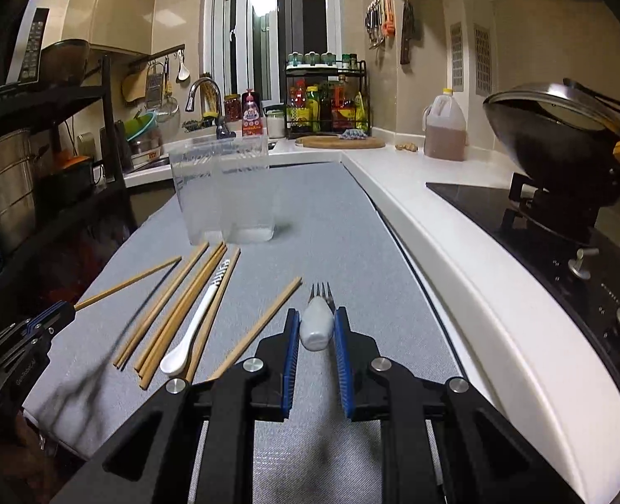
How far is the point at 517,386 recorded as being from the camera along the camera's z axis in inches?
4.38

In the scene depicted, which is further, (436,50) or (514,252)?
(436,50)

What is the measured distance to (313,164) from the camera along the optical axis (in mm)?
778

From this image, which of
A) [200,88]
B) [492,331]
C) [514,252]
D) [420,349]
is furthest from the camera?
[200,88]

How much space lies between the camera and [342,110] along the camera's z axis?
3.476 feet

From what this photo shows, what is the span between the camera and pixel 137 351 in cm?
20.1

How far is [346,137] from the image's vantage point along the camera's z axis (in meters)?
0.92

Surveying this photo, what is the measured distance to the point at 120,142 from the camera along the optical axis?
31.88 inches

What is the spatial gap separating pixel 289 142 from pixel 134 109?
1.04 metres

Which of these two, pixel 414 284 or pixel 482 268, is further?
pixel 414 284

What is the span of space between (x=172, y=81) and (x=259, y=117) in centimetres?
58.5

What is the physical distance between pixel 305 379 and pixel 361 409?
137 mm

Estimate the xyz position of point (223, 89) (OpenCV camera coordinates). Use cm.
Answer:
(-50.7, -94.6, 120.7)

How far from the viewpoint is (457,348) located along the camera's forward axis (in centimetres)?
19.2

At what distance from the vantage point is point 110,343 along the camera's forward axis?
0.668 ft

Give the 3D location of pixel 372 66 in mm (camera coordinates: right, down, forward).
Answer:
(286, -869, 937)

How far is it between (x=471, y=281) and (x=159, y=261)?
1.323ft
